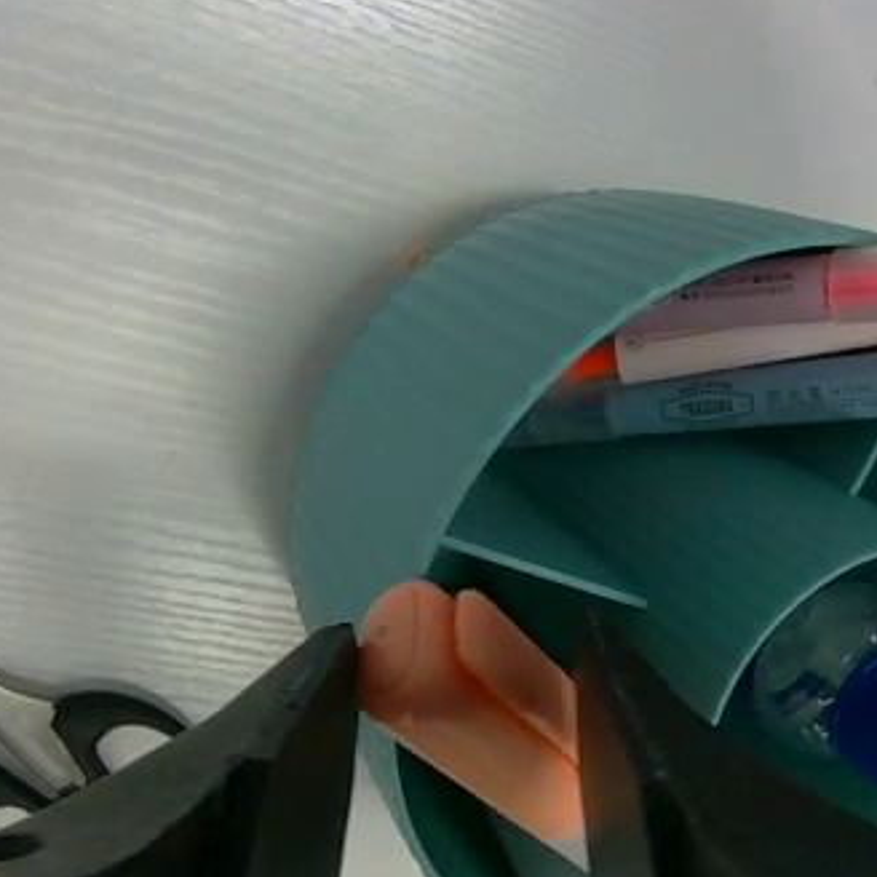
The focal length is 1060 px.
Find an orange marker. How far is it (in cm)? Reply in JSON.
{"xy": [463, 691], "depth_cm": 14.1}
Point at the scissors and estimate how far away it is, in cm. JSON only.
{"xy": [30, 739], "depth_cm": 24.1}
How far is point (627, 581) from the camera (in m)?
0.183
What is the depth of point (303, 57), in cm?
21.1
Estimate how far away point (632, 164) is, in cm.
25.1
